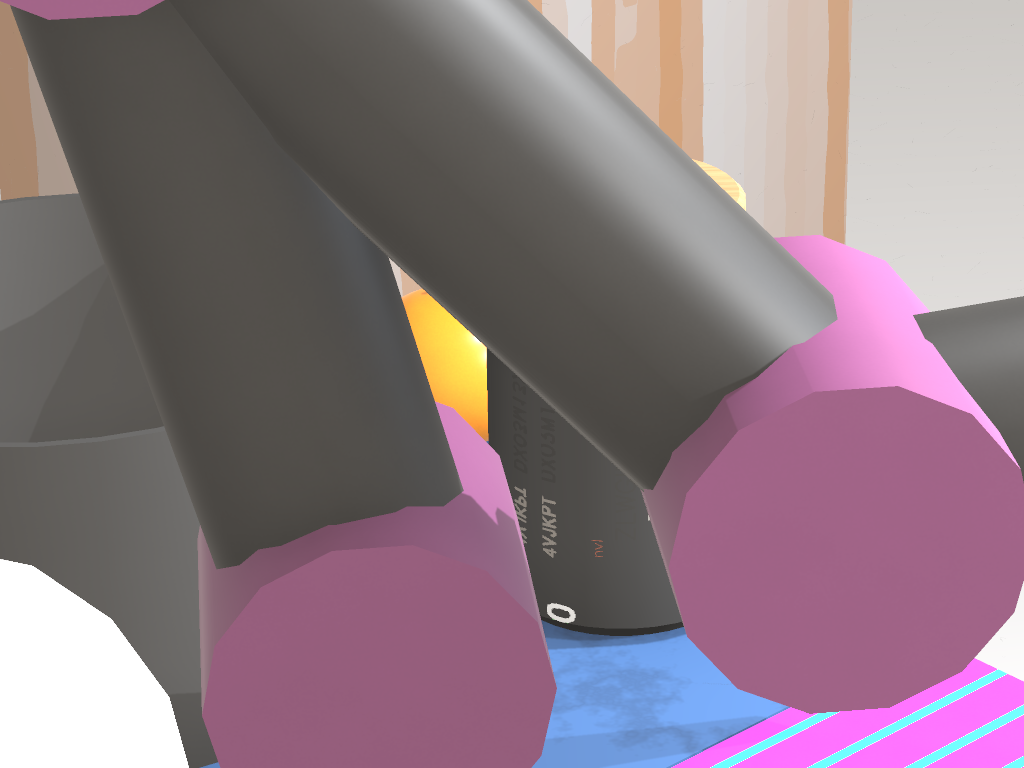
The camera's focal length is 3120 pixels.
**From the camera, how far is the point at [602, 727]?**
959 mm.

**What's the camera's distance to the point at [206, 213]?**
697 mm.

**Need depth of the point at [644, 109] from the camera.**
2302 mm.

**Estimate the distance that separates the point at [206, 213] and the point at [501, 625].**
121 mm.

